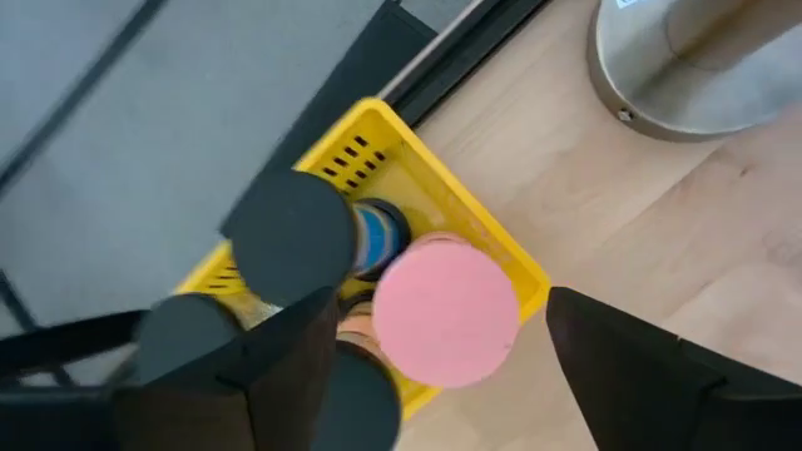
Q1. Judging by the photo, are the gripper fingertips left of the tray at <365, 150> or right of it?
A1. right

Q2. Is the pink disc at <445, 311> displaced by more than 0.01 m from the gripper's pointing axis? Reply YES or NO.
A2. YES

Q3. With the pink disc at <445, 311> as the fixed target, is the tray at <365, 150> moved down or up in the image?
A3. down

